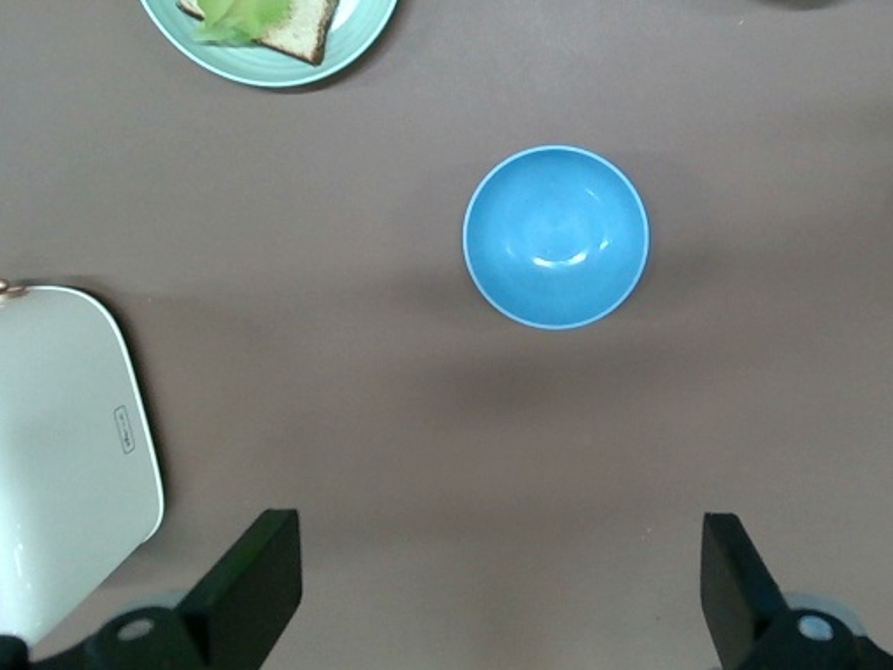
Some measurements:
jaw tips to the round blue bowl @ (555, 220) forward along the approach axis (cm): 37.0
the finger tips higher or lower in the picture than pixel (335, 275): lower
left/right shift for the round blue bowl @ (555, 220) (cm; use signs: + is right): 1.6
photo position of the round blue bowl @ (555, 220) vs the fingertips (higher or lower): higher
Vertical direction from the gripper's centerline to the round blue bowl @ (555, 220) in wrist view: up
